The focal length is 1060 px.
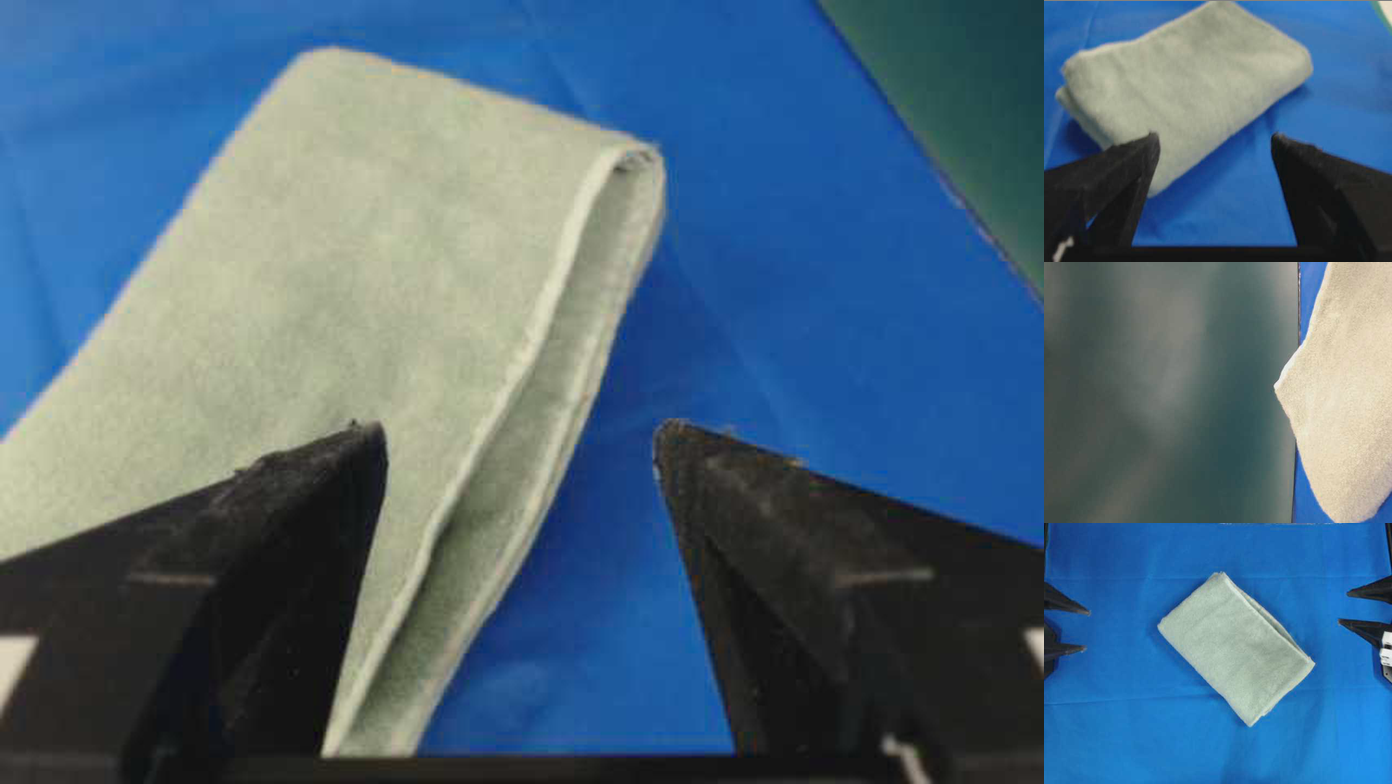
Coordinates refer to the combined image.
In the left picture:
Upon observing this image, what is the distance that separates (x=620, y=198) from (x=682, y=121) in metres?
0.123

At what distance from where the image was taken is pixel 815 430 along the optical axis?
1.511 feet

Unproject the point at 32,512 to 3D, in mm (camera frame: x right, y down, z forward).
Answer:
(-172, 37, 376)

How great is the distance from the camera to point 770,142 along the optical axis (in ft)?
1.685

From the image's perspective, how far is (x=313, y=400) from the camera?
0.407 m

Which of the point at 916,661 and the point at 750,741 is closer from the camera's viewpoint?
the point at 916,661

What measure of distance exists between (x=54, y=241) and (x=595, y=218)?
0.821 ft

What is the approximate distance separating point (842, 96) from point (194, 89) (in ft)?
1.060

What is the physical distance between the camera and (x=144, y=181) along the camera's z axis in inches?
19.77

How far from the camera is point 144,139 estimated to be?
51.5 centimetres

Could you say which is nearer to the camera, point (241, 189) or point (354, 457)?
point (354, 457)

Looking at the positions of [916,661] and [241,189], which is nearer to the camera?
[916,661]

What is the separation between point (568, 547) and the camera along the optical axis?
1.419 ft

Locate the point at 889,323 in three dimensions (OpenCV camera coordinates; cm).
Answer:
(16.7, -3.7, 47.3)

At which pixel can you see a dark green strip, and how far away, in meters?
(962, 116), 0.519 meters

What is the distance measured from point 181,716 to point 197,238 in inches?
14.49

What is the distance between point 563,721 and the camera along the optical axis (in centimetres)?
39.4

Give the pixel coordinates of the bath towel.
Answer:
(326, 326)

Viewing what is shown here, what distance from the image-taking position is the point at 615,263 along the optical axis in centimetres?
41.3
